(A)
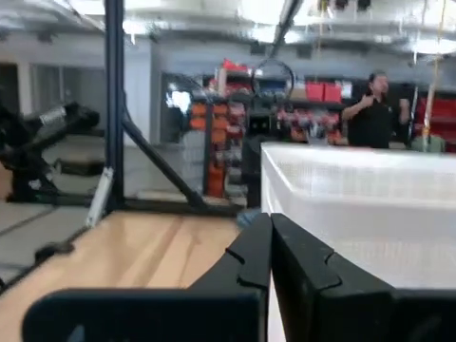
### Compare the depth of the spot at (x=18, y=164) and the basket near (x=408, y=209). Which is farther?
the spot at (x=18, y=164)

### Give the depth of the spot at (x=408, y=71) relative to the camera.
approximately 4214 millimetres

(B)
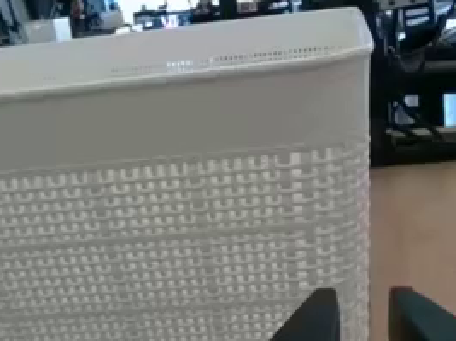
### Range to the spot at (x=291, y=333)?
approximately 82 millimetres

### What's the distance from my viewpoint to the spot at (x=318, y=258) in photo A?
approximately 70 millimetres

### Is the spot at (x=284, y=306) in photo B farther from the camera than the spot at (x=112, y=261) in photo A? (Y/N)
N

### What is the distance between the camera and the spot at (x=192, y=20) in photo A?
approximately 4481 millimetres

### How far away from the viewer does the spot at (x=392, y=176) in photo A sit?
approximately 432 millimetres

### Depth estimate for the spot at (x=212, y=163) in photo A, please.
approximately 2578 millimetres

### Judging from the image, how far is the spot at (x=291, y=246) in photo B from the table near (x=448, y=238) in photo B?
approximately 411 millimetres

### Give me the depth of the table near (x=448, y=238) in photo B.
approximately 531 millimetres

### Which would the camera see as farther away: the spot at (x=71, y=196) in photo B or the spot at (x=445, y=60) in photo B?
the spot at (x=445, y=60) in photo B

